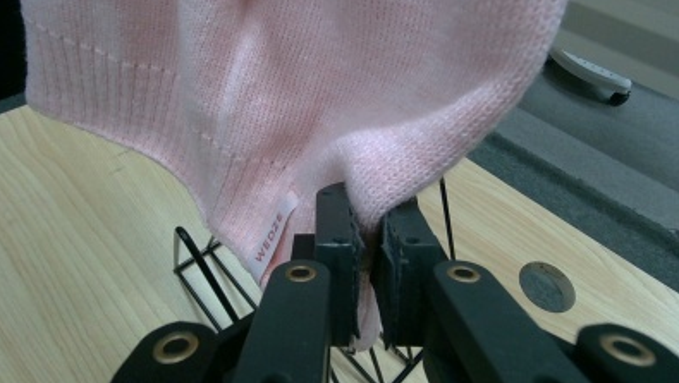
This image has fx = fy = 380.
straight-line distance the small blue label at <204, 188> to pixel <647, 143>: No small blue label visible.
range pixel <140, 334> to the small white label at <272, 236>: 0.200 metres.
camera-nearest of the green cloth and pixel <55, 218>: Can't see any green cloth.
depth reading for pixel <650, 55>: 1.020 metres.
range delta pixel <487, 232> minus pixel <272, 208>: 0.210 metres.
